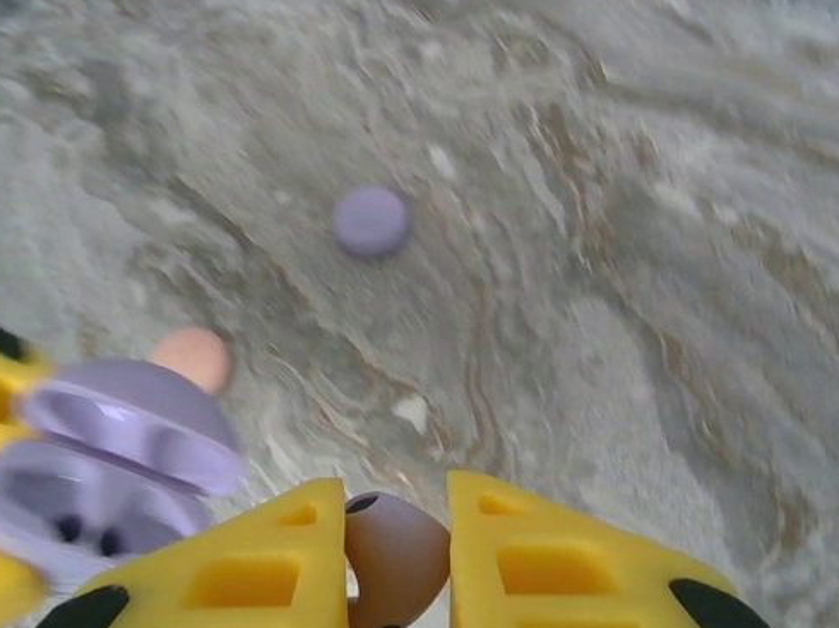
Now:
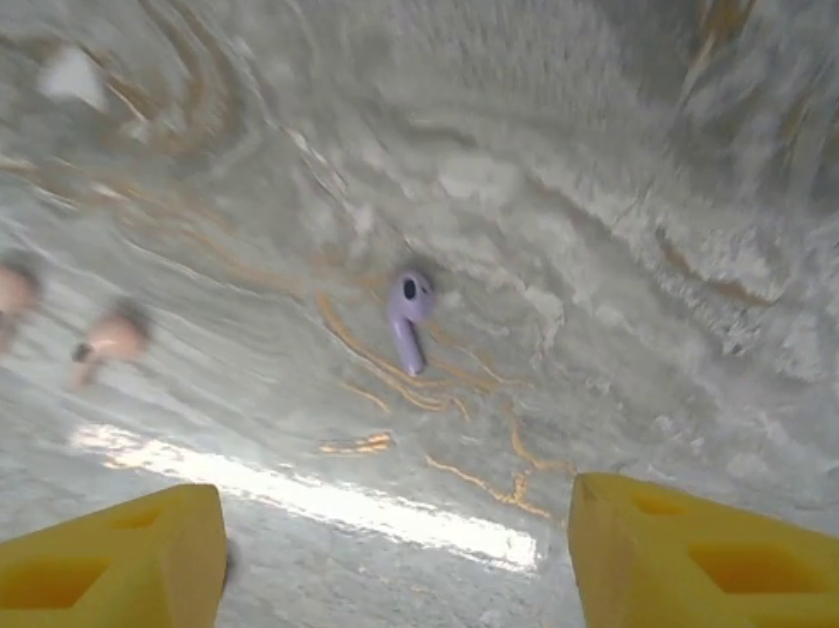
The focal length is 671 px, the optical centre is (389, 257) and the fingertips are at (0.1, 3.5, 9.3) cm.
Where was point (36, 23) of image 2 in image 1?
[407, 376]
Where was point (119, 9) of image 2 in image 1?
[453, 389]
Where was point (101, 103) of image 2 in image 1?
[423, 430]
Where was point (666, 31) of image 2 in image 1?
[753, 530]
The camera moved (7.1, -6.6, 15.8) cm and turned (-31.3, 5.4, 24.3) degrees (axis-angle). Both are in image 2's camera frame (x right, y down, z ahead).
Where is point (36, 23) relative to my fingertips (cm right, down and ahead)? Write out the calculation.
Match in image 1: (407, 376)
Lens distortion: small
With the camera's turn undone = (407, 376) rotated by (31.3, -5.4, -24.3) degrees = (312, 2)
Parallax in x = 312 - 36 = 276 px
Pixels from centre = 312 - 389 = -77 px
Depth = (focal length · move right - pixels from centre · move ahead) / parallax = (671 · 7.1 - (-77) · 15.8) / 276 = (4764.1 - (-1216.6)) / 276 = 5980.7 / 276 = 21.7 cm
Right of the camera ≈ -11.5 cm
Down from the camera ≈ -7.7 cm
From the fingertips = (right, down, depth) - fingertips = (-11.5, -7.7, 21.7) - (0.1, 3.5, 9.3) = (-11.6, -11.2, 12.4) cm
Between the fingers? no
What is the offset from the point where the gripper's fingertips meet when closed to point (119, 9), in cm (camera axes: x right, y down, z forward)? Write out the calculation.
Match in image 1: (453, 389)
Lens distortion: small
With the camera's turn undone = (453, 389) rotated by (31.3, -5.4, -24.3) degrees = (361, -5)
Parallax in x = 361 - 119 = 242 px
Pixels from centre = 361 - 389 = -28 px
Depth = (focal length · move right - pixels from centre · move ahead) / parallax = (671 · 7.1 - (-28) · 15.8) / 242 = (4764.1 - (-442.4)) / 242 = 5206.5 / 242 = 21.5 cm
Right of the camera = (x - centre x) · depth / focal length = (119 - 389) · 21.5 / 671 = -8.7 cm
Down from the camera = (y - centre y) · depth / focal length = (9 - 257) · 21.5 / 671 = -7.9 cm
From the fingertips = (right, down, depth) - fingertips = (-8.7, -7.9, 21.5) - (0.1, 3.5, 9.3) = (-8.8, -11.4, 12.2) cm
Between the fingers? no
